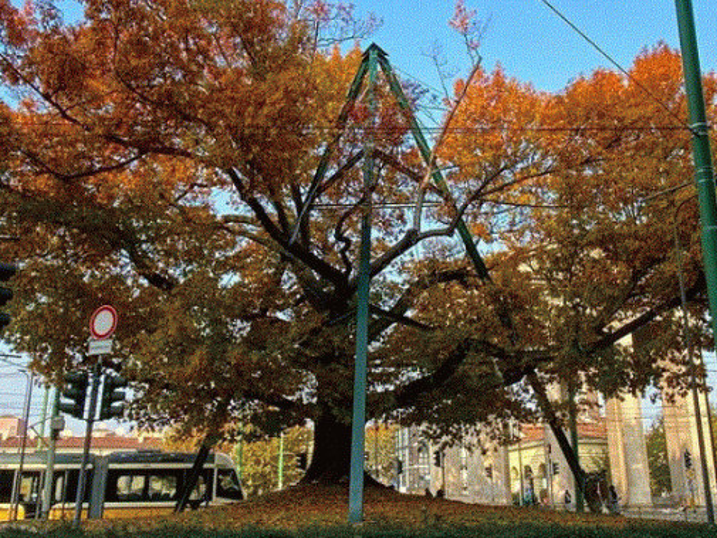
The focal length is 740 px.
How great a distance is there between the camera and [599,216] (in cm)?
1705

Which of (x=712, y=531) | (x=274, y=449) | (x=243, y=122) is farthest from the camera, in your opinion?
(x=274, y=449)

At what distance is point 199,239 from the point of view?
51.7 feet

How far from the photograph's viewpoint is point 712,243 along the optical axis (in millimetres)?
8955

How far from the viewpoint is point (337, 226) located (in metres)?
16.4

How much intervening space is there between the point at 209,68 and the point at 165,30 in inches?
40.9

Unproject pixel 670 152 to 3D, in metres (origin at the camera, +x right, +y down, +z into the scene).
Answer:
(7.39, -2.76, 17.21)

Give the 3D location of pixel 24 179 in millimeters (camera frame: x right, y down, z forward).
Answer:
(-6394, -1713, 14345)

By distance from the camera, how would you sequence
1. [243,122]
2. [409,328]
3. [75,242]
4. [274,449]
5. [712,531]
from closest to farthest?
[712,531], [243,122], [75,242], [409,328], [274,449]

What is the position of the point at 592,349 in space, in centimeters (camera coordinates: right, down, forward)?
(529, 183, 1643)

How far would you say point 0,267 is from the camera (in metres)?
7.82

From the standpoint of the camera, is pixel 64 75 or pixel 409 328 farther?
pixel 409 328

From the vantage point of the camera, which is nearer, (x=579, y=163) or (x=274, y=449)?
(x=579, y=163)

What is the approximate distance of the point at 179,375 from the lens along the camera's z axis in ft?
45.0

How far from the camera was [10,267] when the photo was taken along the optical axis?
310 inches

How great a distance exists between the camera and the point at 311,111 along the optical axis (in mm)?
13580

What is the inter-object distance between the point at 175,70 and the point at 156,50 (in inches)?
18.5

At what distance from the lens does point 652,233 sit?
665 inches

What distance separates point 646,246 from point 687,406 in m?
42.8

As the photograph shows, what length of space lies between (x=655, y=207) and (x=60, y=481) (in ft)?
75.0

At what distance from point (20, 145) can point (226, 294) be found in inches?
181

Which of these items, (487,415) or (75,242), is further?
(487,415)

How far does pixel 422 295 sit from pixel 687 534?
10.9 metres
